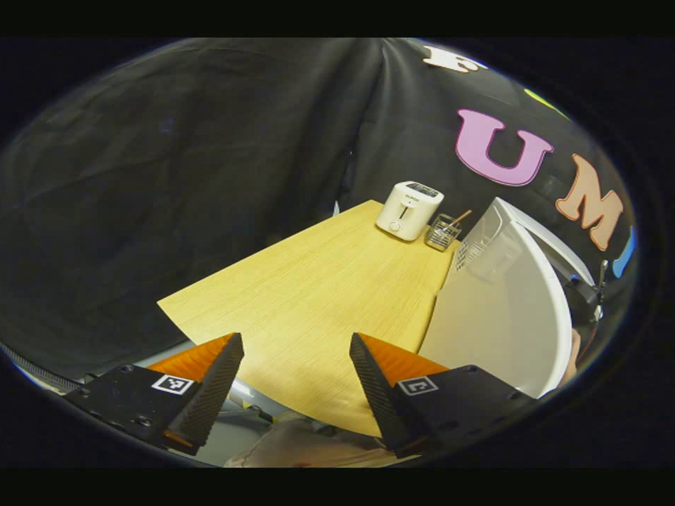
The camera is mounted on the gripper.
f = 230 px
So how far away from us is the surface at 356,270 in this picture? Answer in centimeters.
45.0
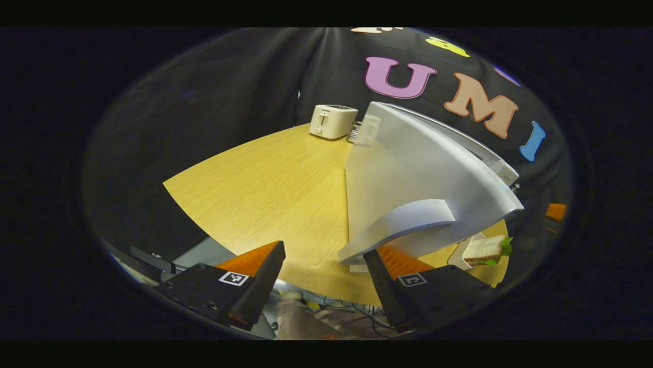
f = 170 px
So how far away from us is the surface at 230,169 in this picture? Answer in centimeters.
37.2
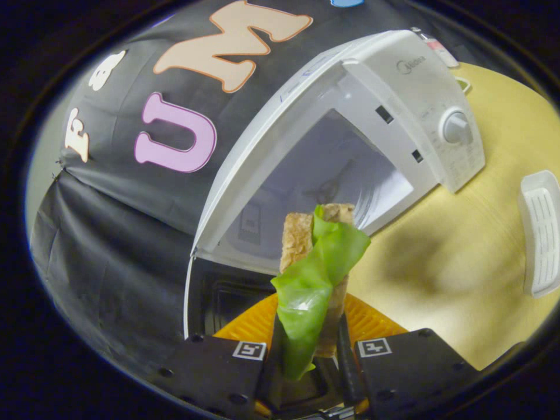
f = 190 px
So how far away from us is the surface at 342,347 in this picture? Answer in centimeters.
6.0
